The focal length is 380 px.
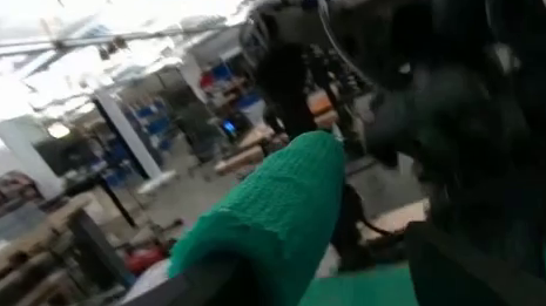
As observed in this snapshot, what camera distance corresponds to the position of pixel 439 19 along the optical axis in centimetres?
22.5

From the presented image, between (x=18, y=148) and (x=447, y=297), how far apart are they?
459.2 centimetres

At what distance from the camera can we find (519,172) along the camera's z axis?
0.591 feet

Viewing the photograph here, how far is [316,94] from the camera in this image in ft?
8.448

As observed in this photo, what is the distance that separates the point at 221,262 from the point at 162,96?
17.687ft

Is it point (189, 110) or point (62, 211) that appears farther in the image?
point (189, 110)

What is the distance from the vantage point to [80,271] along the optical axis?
263.1 centimetres

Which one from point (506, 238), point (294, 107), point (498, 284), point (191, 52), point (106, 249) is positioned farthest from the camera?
point (191, 52)

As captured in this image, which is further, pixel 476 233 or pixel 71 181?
pixel 71 181

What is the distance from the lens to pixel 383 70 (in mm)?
264

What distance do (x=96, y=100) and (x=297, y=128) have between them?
3.475 m

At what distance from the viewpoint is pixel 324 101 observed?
2.380m

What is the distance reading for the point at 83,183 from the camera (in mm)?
3878

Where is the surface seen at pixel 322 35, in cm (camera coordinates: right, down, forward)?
(4.6, -10.8, 35.5)

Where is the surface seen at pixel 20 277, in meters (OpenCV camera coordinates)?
(-1.492, 0.741, 2.322)

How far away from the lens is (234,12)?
514.4 cm

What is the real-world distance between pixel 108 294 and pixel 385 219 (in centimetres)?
222.1

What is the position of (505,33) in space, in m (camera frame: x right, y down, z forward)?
(0.127, -0.065, 0.200)

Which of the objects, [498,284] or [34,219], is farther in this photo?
[34,219]

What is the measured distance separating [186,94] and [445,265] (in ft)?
17.635

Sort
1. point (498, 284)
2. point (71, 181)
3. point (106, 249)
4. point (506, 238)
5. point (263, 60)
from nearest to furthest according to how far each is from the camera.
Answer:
point (498, 284) < point (506, 238) < point (263, 60) < point (106, 249) < point (71, 181)

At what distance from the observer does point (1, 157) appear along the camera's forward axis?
13.200 ft

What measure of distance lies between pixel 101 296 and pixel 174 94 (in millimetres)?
3269
